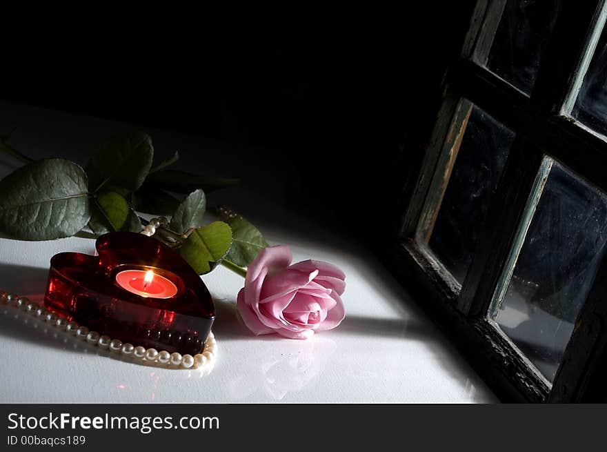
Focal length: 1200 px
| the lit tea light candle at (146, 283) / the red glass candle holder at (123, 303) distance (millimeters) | 29 |
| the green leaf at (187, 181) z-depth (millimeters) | 883 |
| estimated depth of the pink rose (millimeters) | 729 |
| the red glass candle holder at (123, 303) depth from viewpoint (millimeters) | 698 |
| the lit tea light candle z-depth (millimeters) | 722 |
